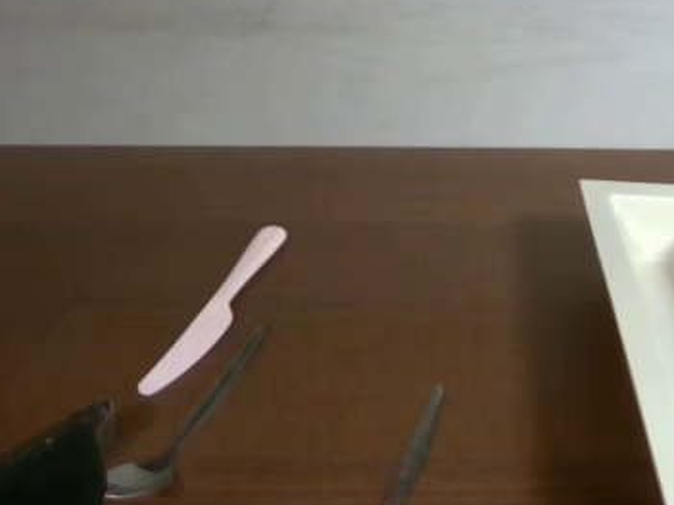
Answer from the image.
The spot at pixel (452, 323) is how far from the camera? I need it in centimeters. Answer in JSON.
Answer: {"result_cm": 38.0}
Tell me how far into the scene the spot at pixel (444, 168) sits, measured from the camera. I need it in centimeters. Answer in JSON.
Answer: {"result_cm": 56.7}
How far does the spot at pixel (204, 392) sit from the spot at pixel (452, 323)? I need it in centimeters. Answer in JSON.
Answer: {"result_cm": 14.9}
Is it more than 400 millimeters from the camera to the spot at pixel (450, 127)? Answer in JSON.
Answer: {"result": true}
